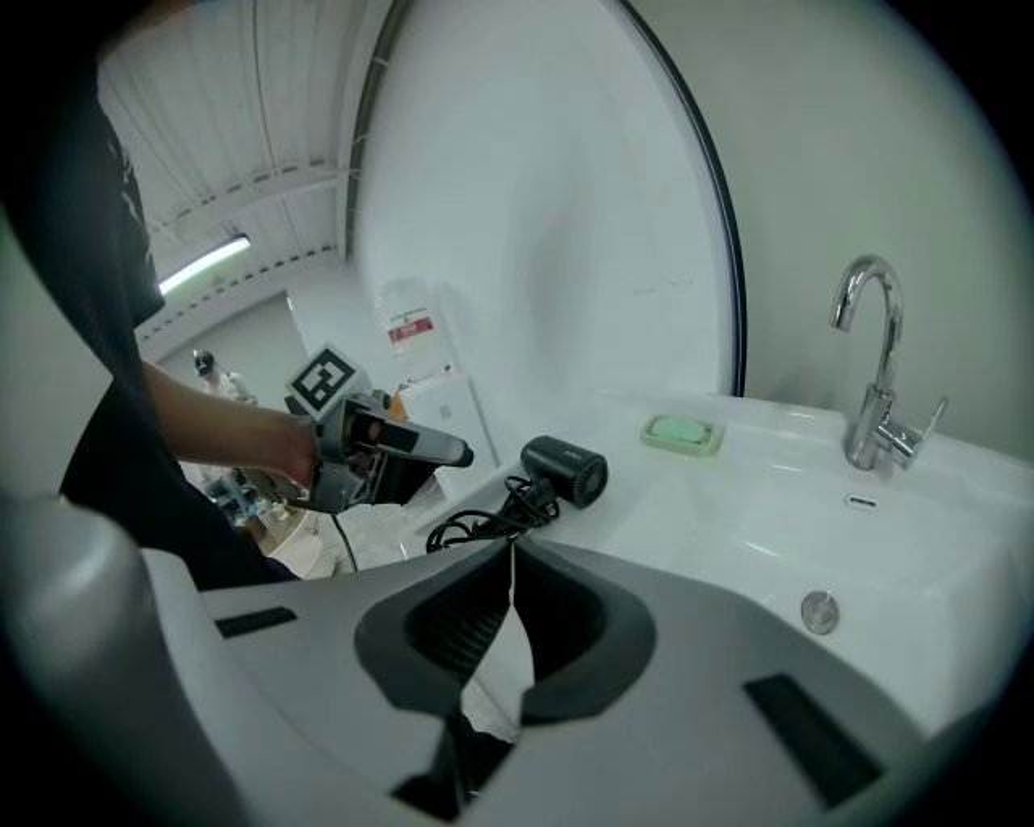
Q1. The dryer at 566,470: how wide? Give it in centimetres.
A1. Around 6.3 cm

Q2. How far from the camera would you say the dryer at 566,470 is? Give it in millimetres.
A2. Around 304 mm

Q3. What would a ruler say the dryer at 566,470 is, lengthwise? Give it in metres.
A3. Around 0.130 m

